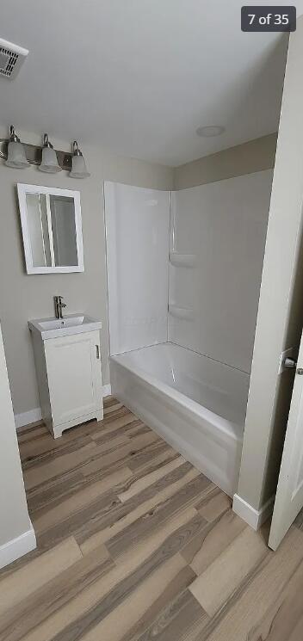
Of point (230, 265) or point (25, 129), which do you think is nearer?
point (25, 129)

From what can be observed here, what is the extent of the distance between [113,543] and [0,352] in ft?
3.65

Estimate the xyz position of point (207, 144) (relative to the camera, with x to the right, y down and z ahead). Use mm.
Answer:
(422, -1342, 2029)

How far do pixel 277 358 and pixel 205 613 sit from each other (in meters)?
1.07

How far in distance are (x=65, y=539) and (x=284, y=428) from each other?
125 cm

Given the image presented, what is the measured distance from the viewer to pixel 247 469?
4.57 feet

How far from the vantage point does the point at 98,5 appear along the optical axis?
891 mm

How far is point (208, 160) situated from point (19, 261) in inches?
69.7

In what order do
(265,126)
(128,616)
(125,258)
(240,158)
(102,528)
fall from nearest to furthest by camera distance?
(128,616) < (102,528) < (265,126) < (240,158) < (125,258)

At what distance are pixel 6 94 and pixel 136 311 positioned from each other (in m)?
1.81

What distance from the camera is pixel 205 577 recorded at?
1188mm

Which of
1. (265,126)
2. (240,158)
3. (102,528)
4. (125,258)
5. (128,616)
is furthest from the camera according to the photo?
(125,258)

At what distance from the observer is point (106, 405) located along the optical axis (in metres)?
2.54

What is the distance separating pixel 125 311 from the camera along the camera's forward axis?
2.62m

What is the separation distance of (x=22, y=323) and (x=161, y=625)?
6.15 ft

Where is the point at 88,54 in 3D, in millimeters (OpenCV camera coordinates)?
(-265, -1116, 1119)

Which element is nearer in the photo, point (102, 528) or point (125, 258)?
point (102, 528)

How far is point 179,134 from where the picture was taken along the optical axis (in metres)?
1.86

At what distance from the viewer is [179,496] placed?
1590mm

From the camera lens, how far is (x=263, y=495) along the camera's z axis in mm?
1378

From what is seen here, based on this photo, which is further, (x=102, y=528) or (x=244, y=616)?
(x=102, y=528)

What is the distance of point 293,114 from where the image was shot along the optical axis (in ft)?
3.28

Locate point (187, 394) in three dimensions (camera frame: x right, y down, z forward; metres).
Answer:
(0.35, 0.73, 2.64)
